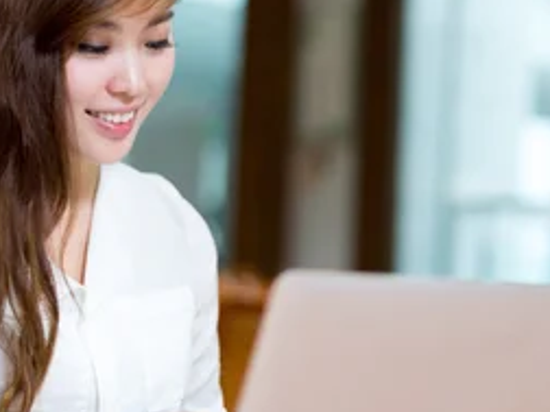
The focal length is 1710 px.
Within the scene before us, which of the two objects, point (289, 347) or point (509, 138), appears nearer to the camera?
point (289, 347)

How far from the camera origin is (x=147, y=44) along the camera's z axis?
5.67 feet

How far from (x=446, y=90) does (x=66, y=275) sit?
19.3ft

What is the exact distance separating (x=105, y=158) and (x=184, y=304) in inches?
7.7

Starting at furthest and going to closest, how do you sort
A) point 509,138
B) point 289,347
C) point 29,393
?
1. point 509,138
2. point 29,393
3. point 289,347

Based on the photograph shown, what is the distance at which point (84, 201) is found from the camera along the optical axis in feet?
5.96

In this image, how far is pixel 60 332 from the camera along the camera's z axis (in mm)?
1672

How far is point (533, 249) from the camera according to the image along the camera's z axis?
721cm

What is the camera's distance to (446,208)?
7.50m

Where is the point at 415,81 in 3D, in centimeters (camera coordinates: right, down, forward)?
(62, -55, 757)

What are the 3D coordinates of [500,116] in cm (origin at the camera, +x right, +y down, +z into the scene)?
(97, -39, 735)

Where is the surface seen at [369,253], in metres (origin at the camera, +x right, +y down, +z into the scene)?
(0.42, 0.21, 7.55)

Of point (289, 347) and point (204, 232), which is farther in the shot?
point (204, 232)

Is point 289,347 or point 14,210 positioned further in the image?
point 14,210

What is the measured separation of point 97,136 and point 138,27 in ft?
0.39

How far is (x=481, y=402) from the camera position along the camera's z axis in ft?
3.65

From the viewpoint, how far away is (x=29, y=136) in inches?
65.5

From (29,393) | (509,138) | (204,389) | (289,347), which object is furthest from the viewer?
(509,138)

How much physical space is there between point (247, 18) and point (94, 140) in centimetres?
622

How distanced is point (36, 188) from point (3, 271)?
11 centimetres

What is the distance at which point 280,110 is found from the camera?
791 centimetres

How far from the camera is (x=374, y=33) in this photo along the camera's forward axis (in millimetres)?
7592

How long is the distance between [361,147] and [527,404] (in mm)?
6540
